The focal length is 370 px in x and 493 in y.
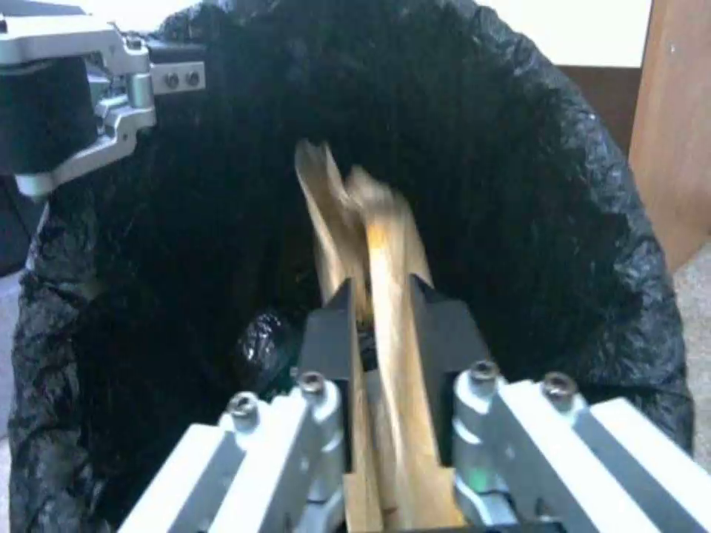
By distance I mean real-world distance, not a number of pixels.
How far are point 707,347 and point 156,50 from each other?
0.657 meters

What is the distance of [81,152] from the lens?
0.556ft

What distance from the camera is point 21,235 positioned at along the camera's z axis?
514mm

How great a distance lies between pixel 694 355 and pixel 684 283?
0.139 meters

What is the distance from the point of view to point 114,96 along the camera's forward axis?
0.184 metres

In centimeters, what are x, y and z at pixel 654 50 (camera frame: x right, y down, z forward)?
(32.2, -17.0, 39.0)

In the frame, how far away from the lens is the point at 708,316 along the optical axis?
0.514 metres

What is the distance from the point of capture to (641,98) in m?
0.408

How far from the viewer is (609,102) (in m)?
0.437

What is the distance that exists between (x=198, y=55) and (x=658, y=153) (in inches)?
20.78

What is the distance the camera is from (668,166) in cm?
47.5

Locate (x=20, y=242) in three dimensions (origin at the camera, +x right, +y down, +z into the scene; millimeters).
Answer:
(-477, -20, 516)

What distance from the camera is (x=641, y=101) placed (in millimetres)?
409

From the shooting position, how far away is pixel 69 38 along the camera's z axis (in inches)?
6.08

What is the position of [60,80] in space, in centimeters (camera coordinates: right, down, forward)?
(-12.7, -5.9, 15.7)
